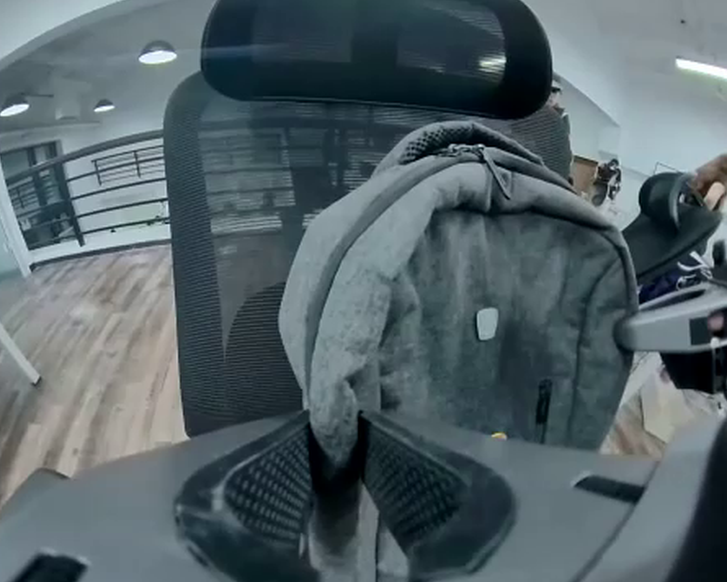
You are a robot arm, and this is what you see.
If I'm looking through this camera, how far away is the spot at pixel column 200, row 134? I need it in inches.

Depth: 9.2 in.

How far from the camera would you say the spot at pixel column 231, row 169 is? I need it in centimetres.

It's 24.8 cm away.

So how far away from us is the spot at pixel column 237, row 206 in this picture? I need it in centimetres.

Close to 25.9 cm.

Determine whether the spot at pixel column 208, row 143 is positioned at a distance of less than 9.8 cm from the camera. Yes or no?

no

